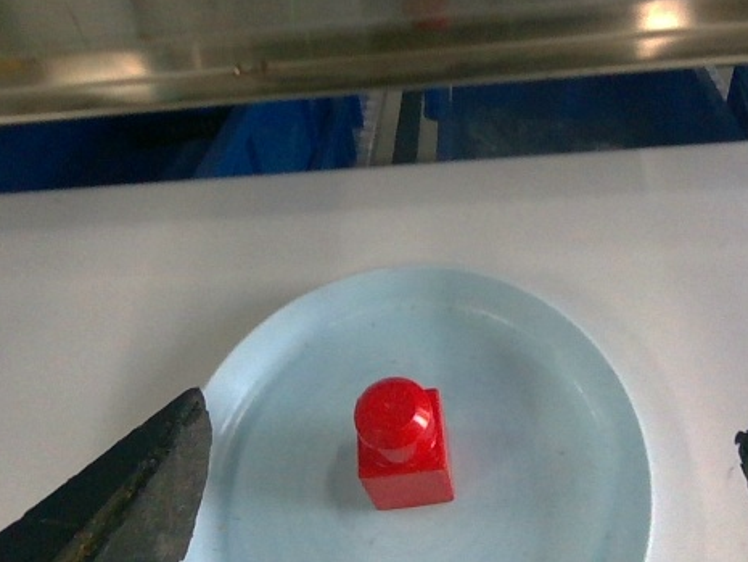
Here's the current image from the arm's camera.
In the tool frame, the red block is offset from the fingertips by 1.7 cm to the left, 8.7 cm down and 9.0 cm forward.
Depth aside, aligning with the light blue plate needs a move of 3.3 cm to the right and 14.5 cm down.
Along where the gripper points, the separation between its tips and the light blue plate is 7.8 cm.
